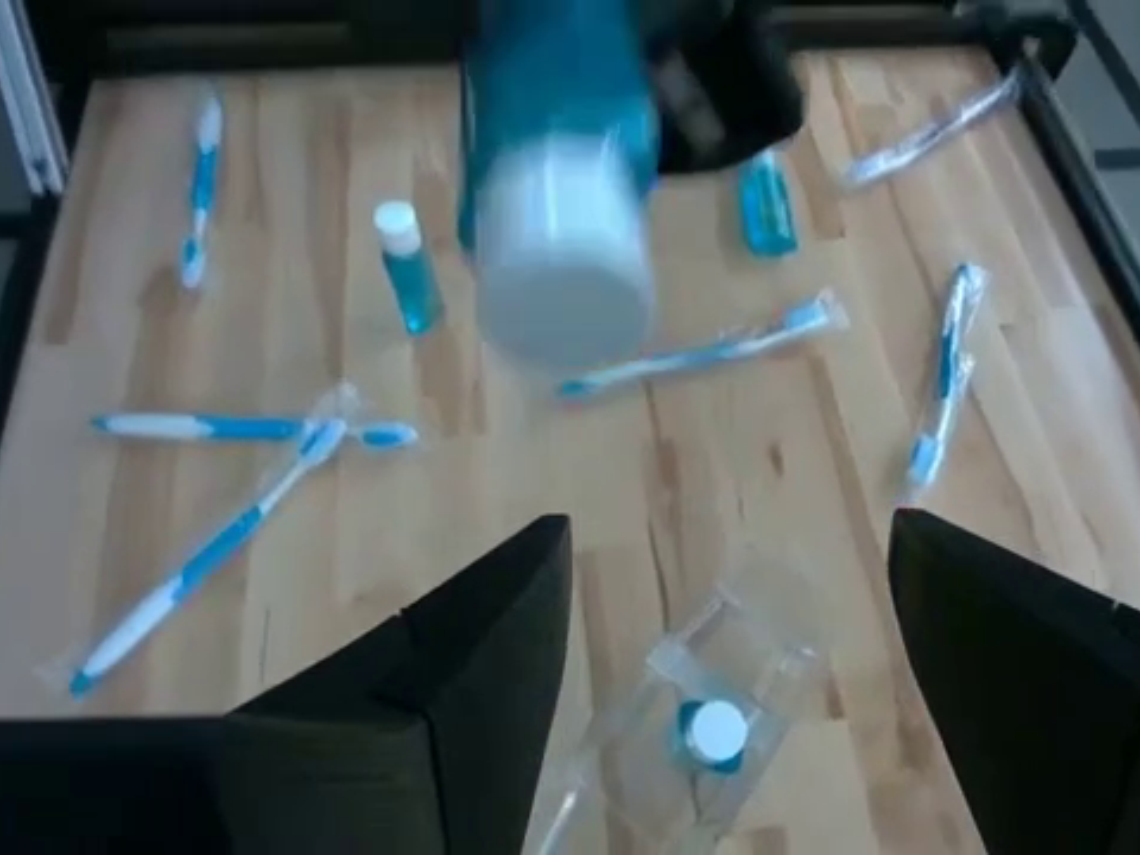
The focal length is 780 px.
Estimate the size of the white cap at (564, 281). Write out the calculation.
True size ~ 3.2 cm
Edges: (557, 136), (569, 368)
Size in the image = sqrt((569 - 557)**2 + (368 - 136)**2) = 232 px
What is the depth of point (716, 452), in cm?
47.6
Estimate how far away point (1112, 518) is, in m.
0.478
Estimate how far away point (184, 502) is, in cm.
43.3
